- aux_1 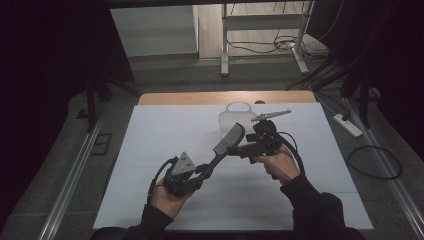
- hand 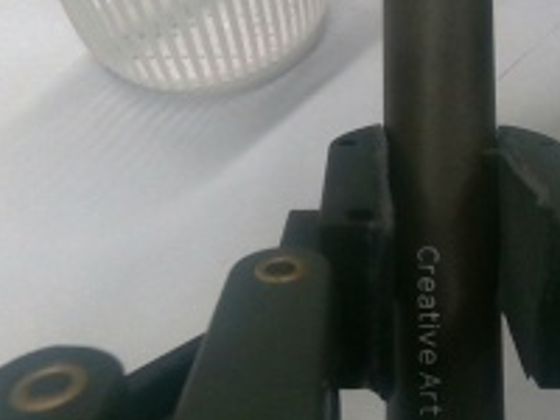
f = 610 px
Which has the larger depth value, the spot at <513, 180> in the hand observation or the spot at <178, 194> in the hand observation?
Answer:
spot at <178, 194> in the hand observation
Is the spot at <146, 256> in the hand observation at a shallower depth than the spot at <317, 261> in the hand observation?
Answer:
no
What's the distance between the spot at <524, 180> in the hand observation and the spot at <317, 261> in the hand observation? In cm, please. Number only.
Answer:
3.3
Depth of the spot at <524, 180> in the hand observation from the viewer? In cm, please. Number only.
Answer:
8.4
